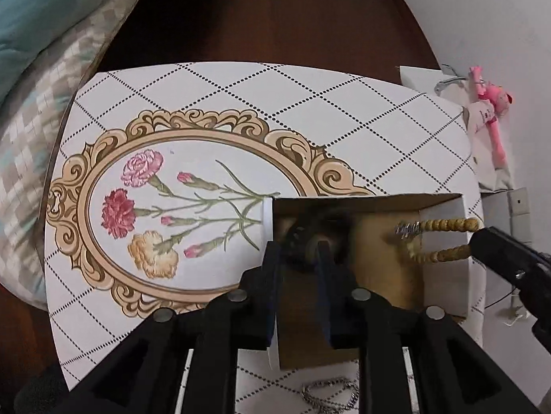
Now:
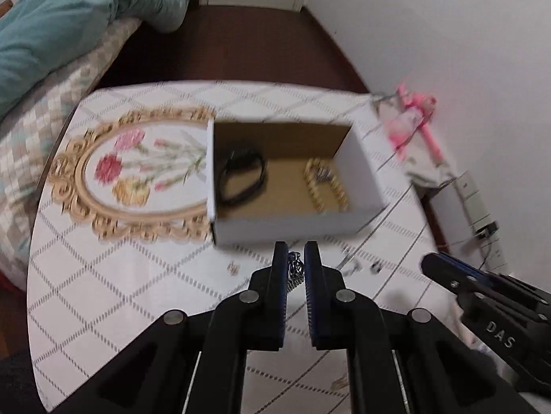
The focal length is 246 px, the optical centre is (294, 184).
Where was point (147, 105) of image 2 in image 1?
[165, 105]
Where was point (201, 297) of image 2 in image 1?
[248, 380]
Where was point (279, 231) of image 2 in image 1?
hidden
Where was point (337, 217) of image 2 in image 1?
hidden
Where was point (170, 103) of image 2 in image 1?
[198, 103]
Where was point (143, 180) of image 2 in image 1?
[167, 240]
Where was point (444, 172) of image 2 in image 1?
[501, 178]
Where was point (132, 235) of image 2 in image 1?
hidden
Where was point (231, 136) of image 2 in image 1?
[298, 206]
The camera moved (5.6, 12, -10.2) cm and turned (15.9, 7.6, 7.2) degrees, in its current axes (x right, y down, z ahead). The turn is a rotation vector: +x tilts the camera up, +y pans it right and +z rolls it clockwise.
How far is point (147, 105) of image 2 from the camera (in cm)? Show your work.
In image 1: (165, 105)
Lens distortion: too large to triangulate
Depth ≈ 32.3 cm
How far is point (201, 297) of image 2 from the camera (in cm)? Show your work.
In image 1: (248, 380)
Lens distortion: too large to triangulate
Depth ≈ 21.4 cm
